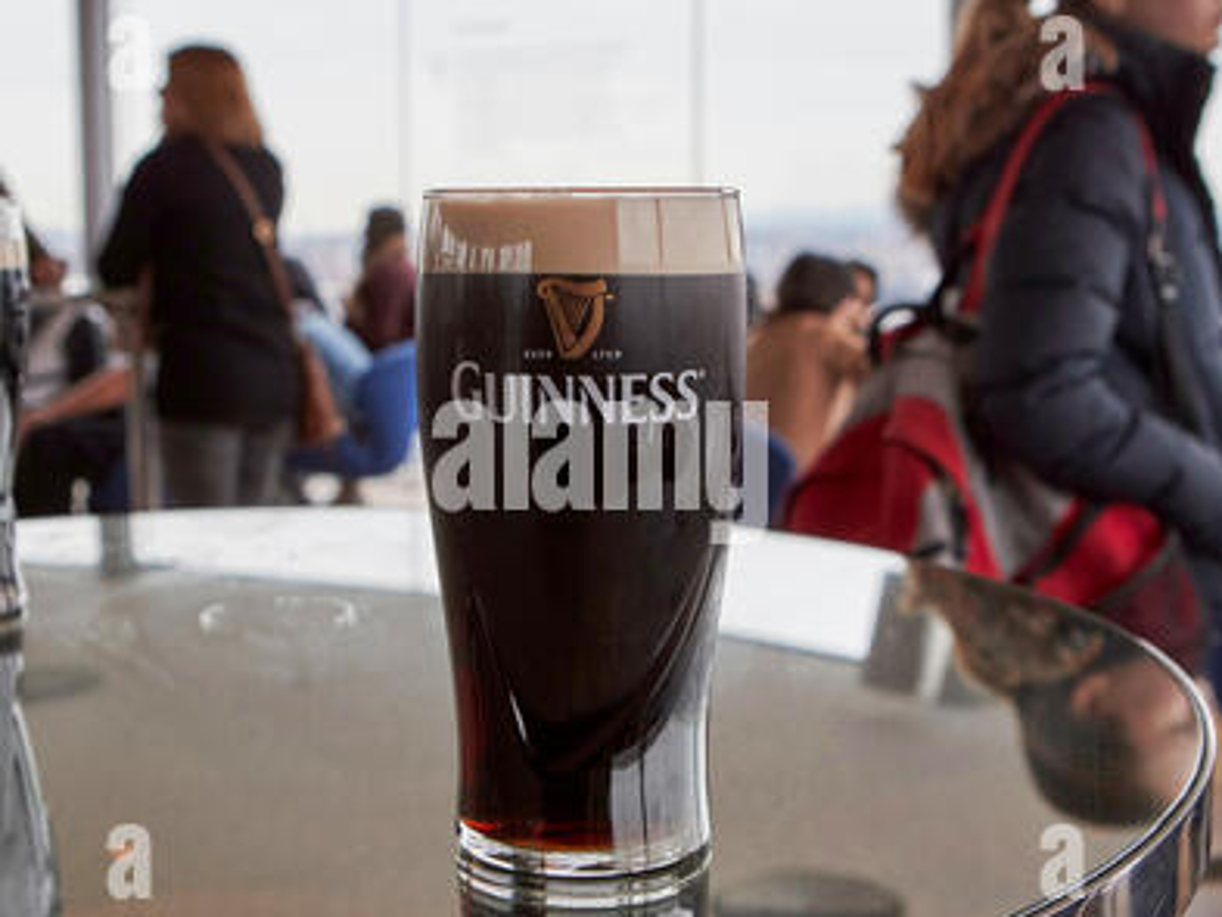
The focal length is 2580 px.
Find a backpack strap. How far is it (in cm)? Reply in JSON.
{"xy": [1012, 178], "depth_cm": 276.4}
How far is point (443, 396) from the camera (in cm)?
150.7
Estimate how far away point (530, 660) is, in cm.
151.1
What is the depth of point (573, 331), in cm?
147.4
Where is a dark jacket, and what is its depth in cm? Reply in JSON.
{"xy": [1108, 321], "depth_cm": 276.3}
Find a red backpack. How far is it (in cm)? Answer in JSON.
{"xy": [977, 495], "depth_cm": 273.3}
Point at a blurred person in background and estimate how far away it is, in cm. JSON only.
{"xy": [209, 290], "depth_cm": 474.3}
